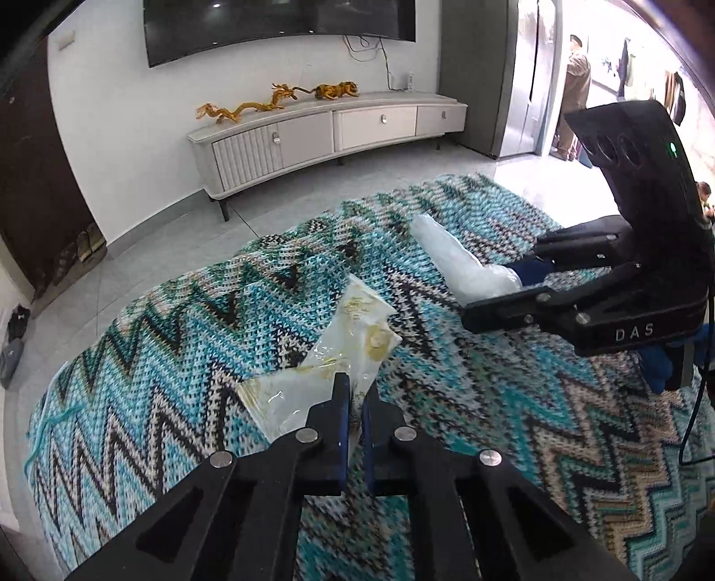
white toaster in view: N
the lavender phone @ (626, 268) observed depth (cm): lavender phone not found
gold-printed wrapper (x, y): (358, 331)
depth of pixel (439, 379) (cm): 14
